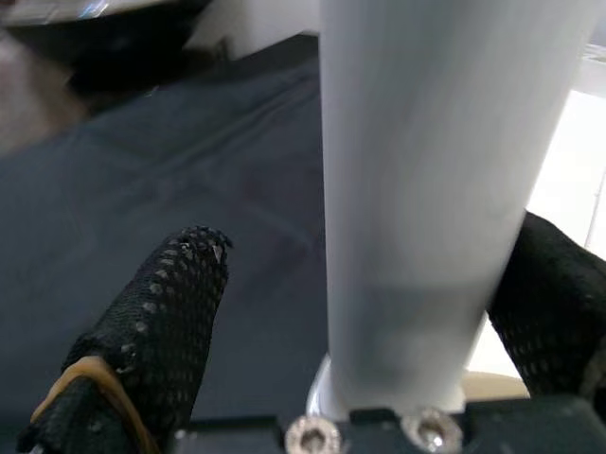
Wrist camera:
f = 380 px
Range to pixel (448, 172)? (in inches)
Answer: 2.4 in
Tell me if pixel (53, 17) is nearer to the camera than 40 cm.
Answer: no
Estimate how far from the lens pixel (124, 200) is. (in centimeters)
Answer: 28.4 cm
